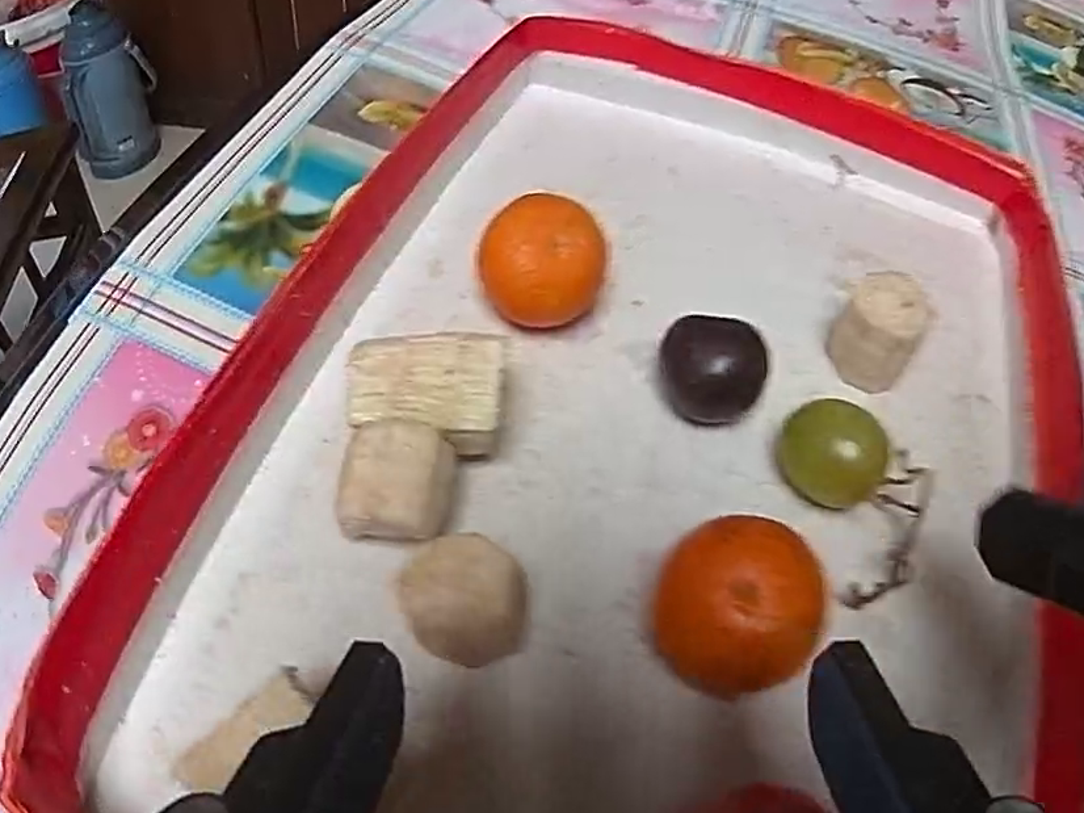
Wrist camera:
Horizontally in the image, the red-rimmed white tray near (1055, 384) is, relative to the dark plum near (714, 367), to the right.
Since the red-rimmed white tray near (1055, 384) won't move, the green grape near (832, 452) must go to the right in the image to meet it.
